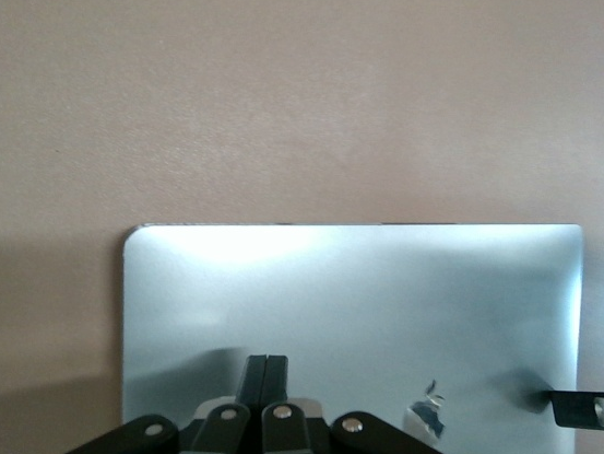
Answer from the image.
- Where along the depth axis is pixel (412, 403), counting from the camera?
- ~23.6cm
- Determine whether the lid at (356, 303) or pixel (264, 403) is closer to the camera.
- pixel (264, 403)
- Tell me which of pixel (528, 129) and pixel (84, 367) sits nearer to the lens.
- pixel (84, 367)
